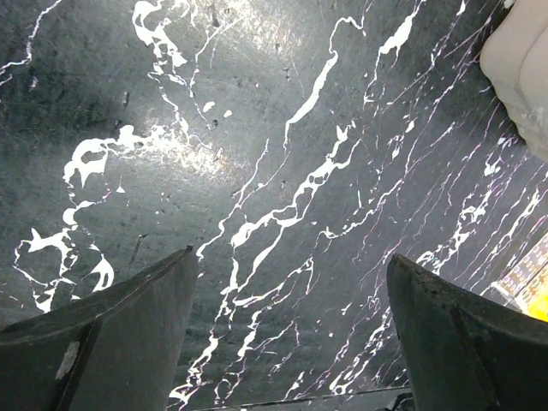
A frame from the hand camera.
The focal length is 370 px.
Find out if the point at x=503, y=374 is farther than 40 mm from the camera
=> Yes
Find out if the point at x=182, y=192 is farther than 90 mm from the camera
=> Yes
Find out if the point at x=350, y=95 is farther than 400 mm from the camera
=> No
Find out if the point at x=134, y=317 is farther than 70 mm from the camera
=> Yes
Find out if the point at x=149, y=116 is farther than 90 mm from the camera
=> Yes
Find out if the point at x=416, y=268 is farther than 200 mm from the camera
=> No
